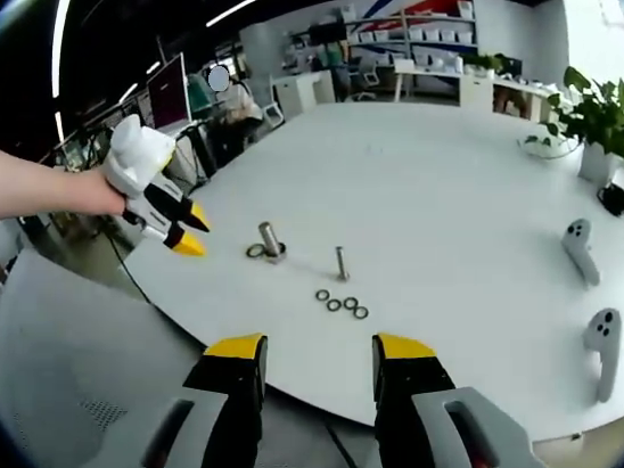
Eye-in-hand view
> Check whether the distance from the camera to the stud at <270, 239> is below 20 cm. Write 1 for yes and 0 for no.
0
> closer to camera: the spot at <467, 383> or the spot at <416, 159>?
Measured from the camera, the closer of the spot at <467, 383> and the spot at <416, 159> is the spot at <467, 383>.
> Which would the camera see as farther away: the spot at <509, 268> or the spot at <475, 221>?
When the spot at <509, 268> and the spot at <475, 221> are compared by camera distance, the farther is the spot at <475, 221>.
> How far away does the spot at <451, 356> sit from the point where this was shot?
Seen from the camera, the spot at <451, 356> lies at a depth of 21.0 cm.
